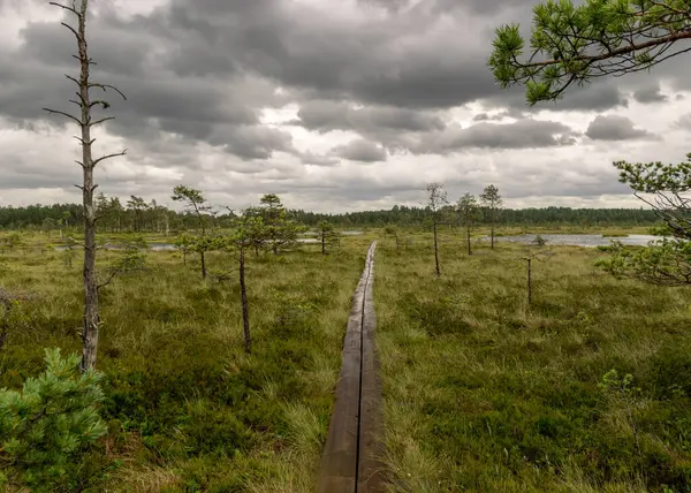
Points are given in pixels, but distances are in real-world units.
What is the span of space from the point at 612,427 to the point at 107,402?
8576 millimetres

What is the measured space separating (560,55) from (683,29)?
1041mm

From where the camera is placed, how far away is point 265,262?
29656 millimetres

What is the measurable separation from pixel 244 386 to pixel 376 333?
468cm

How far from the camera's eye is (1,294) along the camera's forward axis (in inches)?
321

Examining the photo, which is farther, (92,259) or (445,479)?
(92,259)

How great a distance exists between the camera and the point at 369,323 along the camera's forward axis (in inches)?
469

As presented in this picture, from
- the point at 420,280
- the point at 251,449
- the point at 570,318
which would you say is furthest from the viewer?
the point at 420,280

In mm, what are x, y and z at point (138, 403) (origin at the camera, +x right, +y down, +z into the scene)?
(-3919, 2980, 6387)

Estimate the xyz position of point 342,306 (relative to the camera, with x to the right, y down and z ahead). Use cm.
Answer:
(-12, 251, 1396)

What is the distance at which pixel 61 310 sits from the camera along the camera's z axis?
435 inches

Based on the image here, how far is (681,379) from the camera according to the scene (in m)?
6.59

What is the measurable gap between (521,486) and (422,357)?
14.0 ft

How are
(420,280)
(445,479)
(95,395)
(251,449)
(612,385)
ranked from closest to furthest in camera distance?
1. (95,395)
2. (445,479)
3. (251,449)
4. (612,385)
5. (420,280)

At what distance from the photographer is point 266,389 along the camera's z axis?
696 cm

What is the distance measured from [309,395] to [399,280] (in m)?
14.1

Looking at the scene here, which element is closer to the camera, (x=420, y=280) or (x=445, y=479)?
(x=445, y=479)

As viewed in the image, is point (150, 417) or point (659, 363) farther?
point (659, 363)

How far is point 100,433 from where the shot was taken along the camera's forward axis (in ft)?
8.52

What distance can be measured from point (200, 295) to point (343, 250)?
100 feet

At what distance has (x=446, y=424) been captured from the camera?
5734 mm

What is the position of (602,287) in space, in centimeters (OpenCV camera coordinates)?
(1298, 206, 1698)

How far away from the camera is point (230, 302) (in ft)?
45.1
